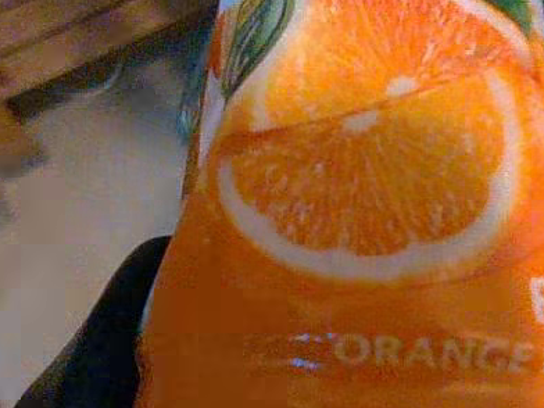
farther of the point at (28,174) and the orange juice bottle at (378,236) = point at (28,174)
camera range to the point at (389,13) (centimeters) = 6.4
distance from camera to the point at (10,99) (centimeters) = 78.8
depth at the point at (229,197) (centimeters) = 6.2
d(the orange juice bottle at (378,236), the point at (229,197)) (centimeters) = 1.7
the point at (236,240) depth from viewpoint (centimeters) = 6.0
